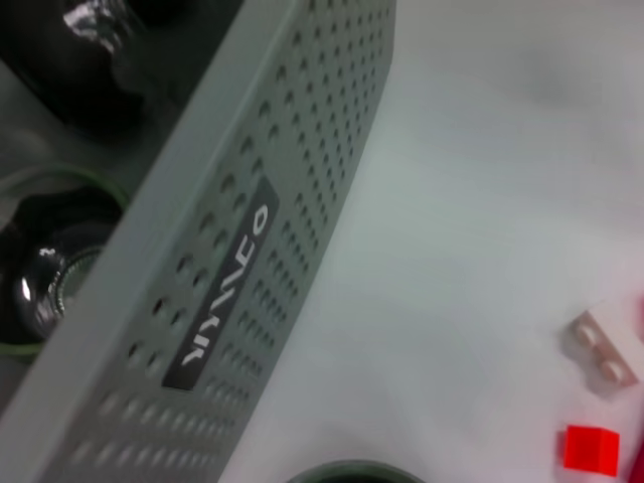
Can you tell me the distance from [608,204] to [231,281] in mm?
179

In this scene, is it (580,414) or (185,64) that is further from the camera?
(185,64)

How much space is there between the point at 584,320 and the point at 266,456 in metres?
0.134

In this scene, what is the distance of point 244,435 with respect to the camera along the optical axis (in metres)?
0.245

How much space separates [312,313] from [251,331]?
72 millimetres

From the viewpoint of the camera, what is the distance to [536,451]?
231mm

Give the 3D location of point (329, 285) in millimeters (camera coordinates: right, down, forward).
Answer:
(6, 17, 262)

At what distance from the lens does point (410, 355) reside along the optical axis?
24.8 centimetres

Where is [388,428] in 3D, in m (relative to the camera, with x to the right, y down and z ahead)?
(0.029, 0.071, 0.240)

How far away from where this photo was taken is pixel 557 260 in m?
0.254

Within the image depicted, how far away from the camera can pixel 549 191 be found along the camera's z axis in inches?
10.42

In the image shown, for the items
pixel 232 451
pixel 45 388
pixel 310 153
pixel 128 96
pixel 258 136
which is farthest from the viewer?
pixel 128 96

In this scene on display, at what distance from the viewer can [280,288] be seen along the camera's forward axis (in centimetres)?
20.3

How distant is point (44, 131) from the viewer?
0.300 m

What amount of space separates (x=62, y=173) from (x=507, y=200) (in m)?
0.184

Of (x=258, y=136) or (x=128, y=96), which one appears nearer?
(x=258, y=136)

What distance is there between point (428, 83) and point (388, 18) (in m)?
0.051

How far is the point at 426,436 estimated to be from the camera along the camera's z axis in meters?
0.237

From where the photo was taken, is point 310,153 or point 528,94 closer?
point 310,153

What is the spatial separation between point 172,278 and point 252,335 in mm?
73

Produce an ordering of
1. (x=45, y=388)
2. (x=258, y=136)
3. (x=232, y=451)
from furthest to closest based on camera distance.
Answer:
(x=232, y=451)
(x=258, y=136)
(x=45, y=388)

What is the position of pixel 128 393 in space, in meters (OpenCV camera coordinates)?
(-0.038, 0.030, 0.124)

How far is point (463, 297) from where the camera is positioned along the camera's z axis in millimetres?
254
